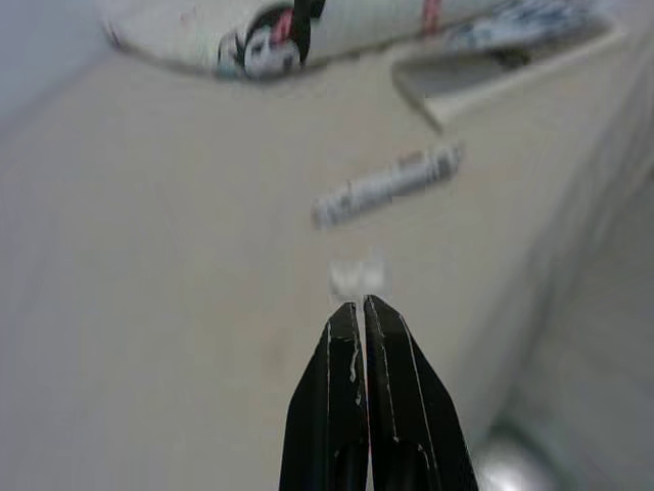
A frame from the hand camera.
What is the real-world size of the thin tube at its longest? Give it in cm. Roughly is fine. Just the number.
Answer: 15
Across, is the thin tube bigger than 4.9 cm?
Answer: no
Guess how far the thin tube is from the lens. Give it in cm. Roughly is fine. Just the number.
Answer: 37
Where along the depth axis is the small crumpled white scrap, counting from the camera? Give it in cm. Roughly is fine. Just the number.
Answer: 34
